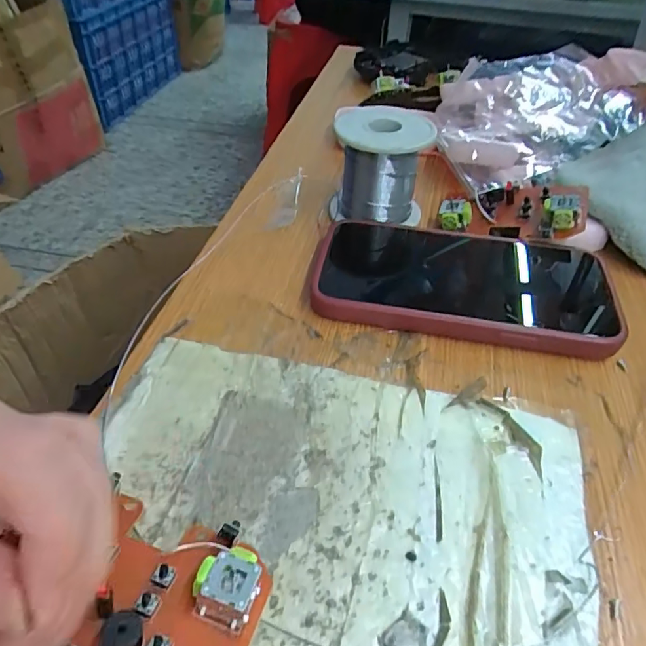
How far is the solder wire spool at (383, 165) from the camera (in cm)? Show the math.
Edge pixels: (383, 106), (383, 223)
True size ≈ 7.8 cm
Apparent size = 223 − 106 = 117 px
Focal length ≈ 520 px
Depth = focal length × true size ÷ apparent size = 520 × 7.8 ÷ 117 = 34.7 cm
